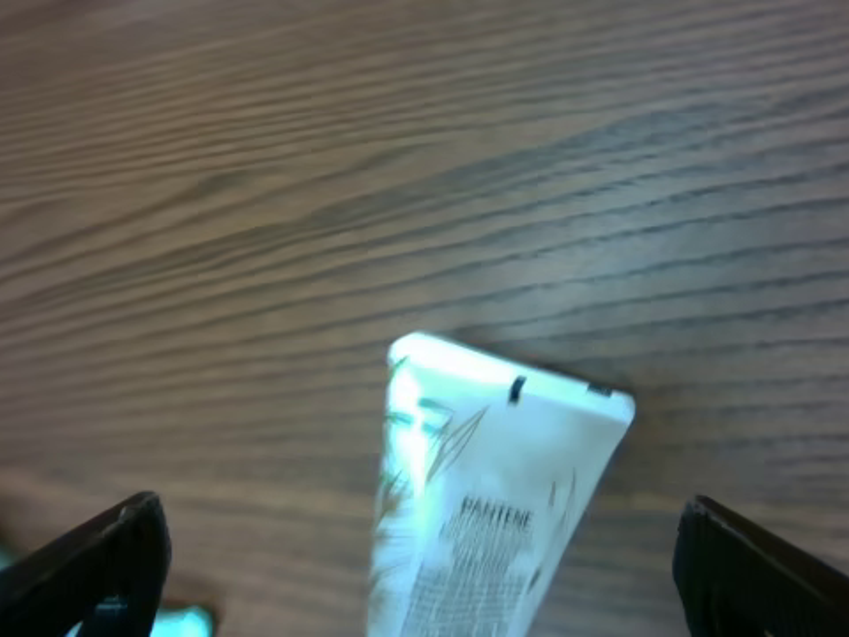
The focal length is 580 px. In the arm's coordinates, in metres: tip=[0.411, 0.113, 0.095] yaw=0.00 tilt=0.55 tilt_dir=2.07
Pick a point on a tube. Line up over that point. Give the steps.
Tube: pixel (504, 432)
Going straight down, the gripper lands at: (484, 457)
Offset right in the picture ≈ 0.004 m
Offset up in the picture ≈ 0.006 m
Picture right, in the arm's axes = (cos(yaw), sin(yaw)) = (cos(0.00), sin(0.00)) = (1.000, 0.000)
Picture up, in the arm's axes = (-sin(yaw), cos(yaw)) = (0.000, 1.000)
Move = offset right × picture right + offset up × picture up = 0.004 × (1.000, 0.000) + 0.006 × (0.000, 1.000) = (0.004, 0.006) m
Target = tip + move = (0.411, 0.113) + (0.004, 0.006) = (0.415, 0.119) m
Length of the move = √(0.004² + 0.006²) = 0.007 m
Lined up to begin with (within 0.02 m)? 0.007 < 0.02, so yes
